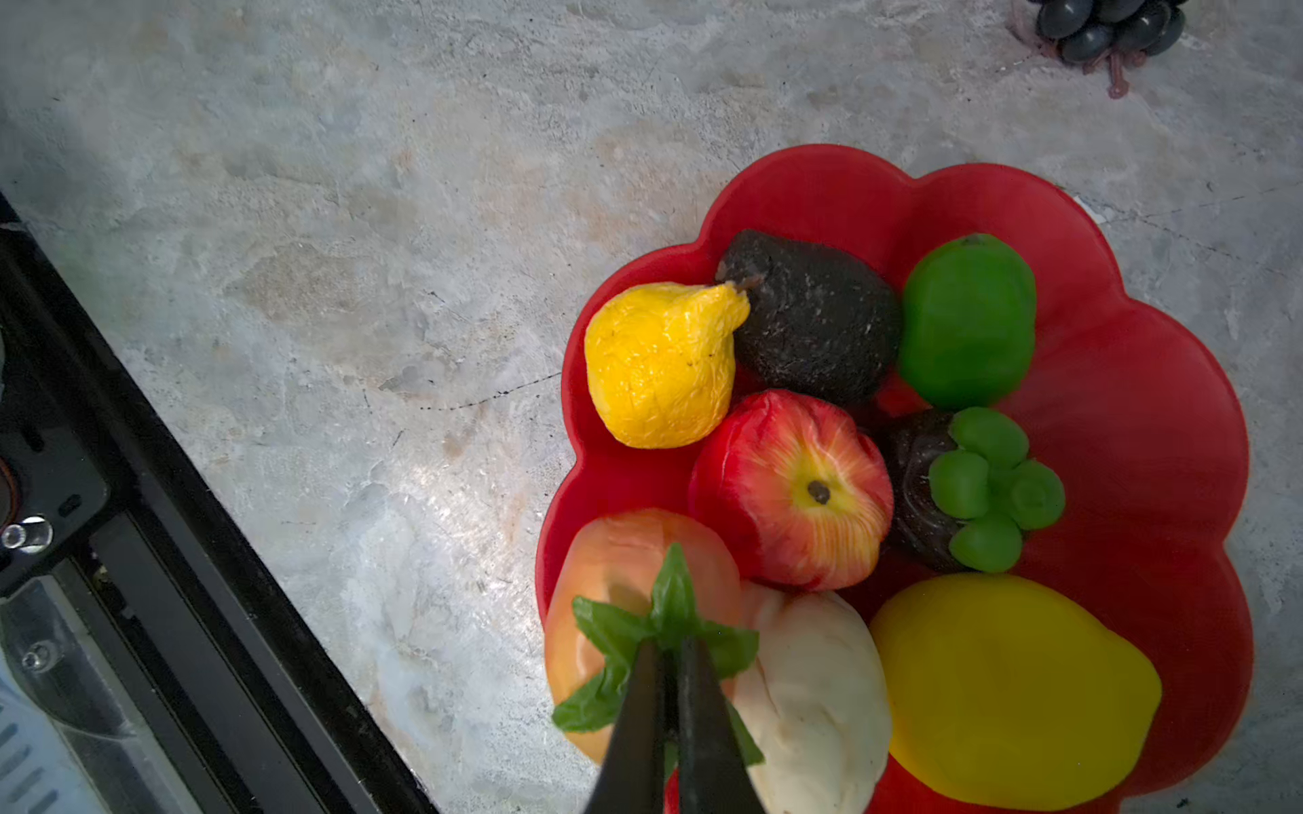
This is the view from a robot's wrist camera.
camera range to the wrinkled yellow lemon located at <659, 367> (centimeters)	13.8
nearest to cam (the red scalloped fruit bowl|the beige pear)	beige pear
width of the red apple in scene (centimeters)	6.2
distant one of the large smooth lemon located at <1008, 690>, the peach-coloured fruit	large smooth lemon
